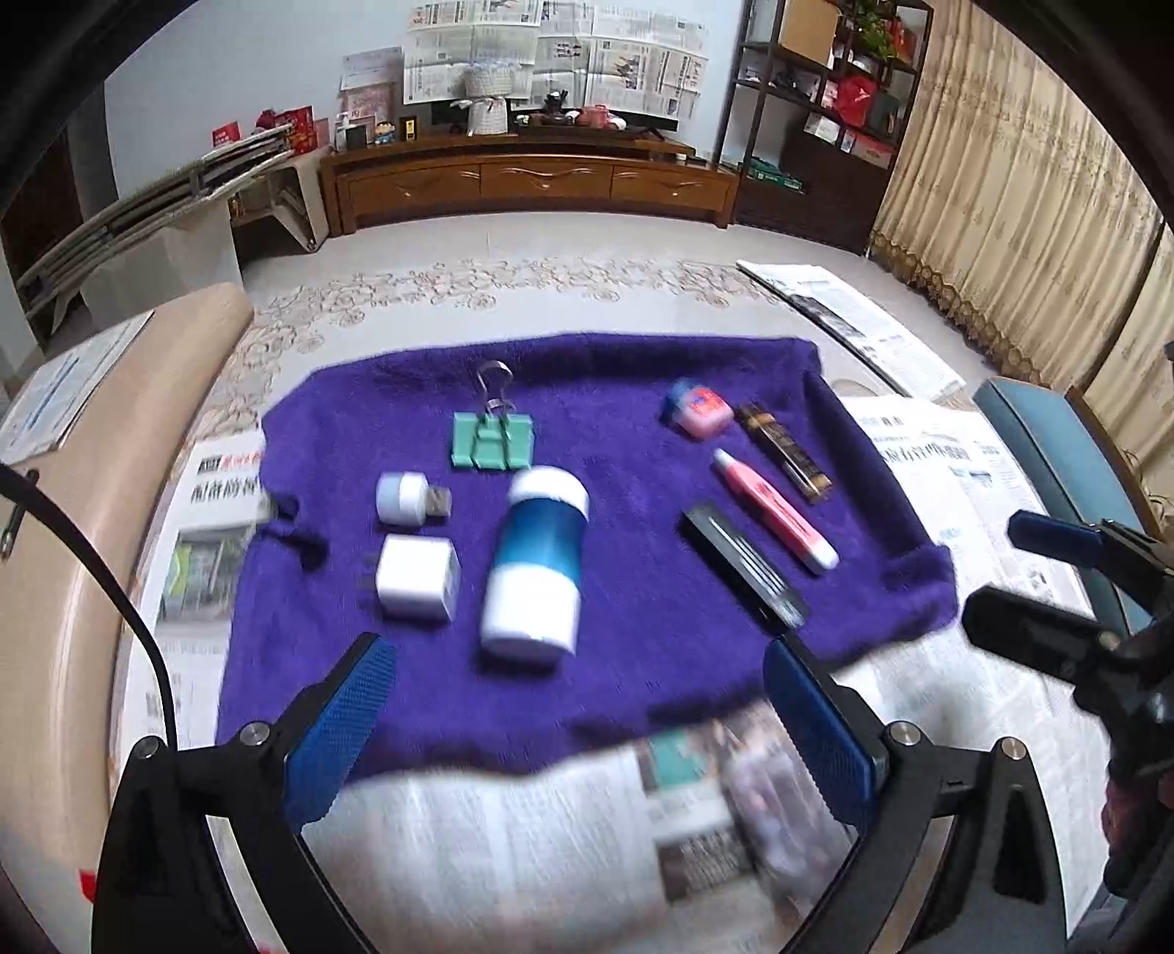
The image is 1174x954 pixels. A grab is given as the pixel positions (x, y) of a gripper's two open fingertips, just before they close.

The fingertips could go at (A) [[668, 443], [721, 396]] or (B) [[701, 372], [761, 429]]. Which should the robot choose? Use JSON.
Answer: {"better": "A", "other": "misses"}

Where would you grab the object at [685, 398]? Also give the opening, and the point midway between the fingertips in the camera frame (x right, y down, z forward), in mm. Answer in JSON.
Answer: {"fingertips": [[651, 417], [737, 421]], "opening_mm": 57, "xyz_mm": [71, -56, 265]}

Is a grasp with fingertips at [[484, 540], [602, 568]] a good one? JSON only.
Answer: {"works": true}

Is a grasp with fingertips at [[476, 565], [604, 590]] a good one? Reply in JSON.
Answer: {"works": true}

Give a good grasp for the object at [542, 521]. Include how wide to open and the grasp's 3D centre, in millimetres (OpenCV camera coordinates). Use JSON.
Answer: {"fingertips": [[474, 569], [604, 585]], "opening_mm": 56, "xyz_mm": [-17, 29, 192]}

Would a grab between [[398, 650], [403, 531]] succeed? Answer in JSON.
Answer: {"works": true}

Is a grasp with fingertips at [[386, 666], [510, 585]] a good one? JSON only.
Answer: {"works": false, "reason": "slips"}

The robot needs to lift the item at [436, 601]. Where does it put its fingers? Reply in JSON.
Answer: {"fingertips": [[363, 626], [483, 551]]}

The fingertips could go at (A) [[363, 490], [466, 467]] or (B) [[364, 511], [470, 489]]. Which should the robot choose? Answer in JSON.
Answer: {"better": "B", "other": "slips"}

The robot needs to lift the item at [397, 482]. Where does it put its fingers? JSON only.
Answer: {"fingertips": [[368, 486], [477, 531]]}

